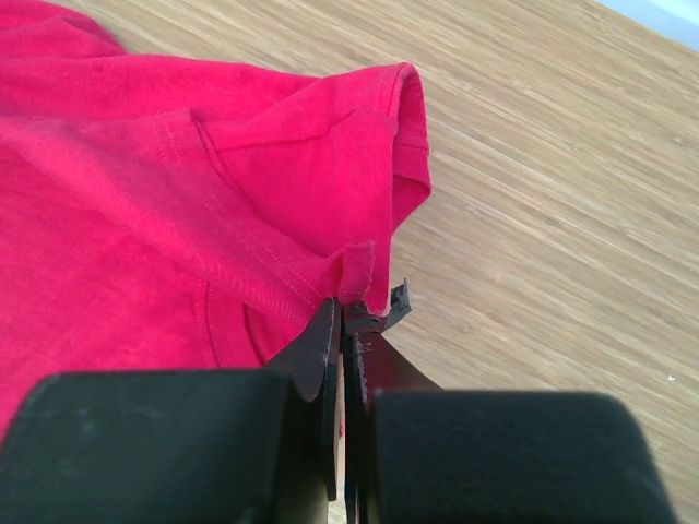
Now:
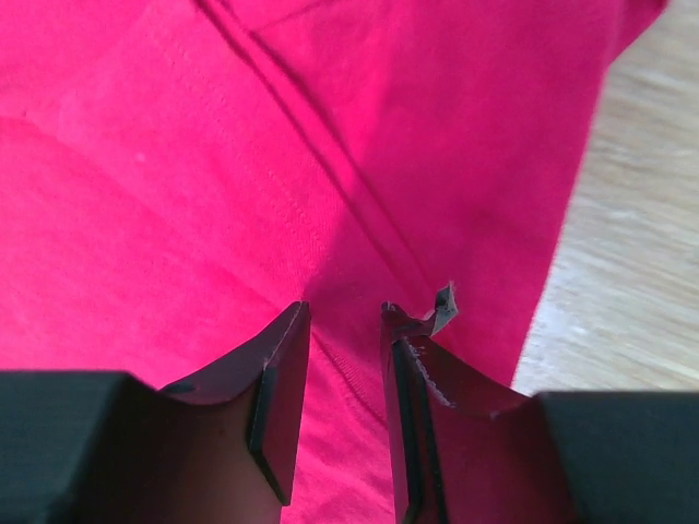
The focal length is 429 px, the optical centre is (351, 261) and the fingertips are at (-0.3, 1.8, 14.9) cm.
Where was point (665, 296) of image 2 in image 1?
[442, 347]
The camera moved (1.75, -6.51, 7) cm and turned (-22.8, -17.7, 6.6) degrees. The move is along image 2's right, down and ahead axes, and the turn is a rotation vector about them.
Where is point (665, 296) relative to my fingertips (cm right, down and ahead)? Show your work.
In image 1: (442, 347)
Lens distortion: small
With the camera's turn undone = (442, 347) rotated by (22.8, 17.7, -6.6) degrees = (598, 152)
Parallax in y = 152 - 296 = -144 px
Pixels from centre = 152 - 261 = -109 px
Depth = (focal length * move down - pixels from centre * move ahead) / parallax = (429 * (-6.51) - (-109) * 7) / (-144) = (-2792.79 - (-763)) / (-144) = -2029.79 / (-144) = 14.1 cm
Right of the camera ≈ 10.5 cm
Down from the camera ≈ 1.2 cm
From the fingertips = (right, down, depth) - fingertips = (10.5, 1.2, 14.1) - (-0.3, 1.8, 14.9) = (10.8, -0.6, -0.8) cm
Between the fingers? no
